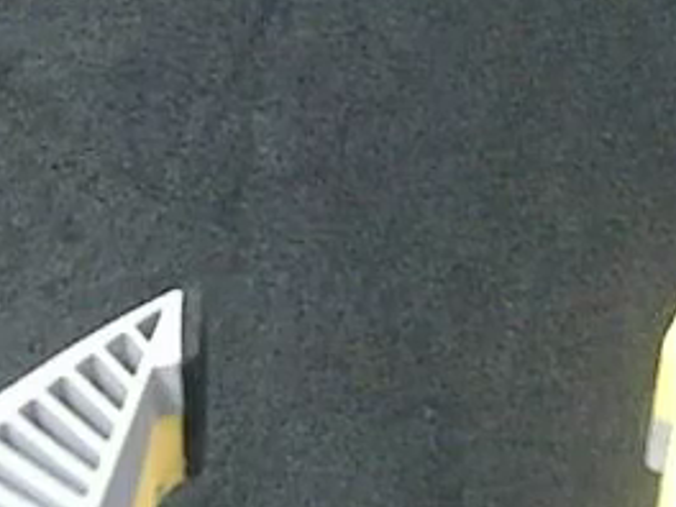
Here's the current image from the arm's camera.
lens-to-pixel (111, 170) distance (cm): 25.9
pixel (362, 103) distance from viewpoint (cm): 28.1
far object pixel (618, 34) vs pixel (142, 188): pixel (618, 34)
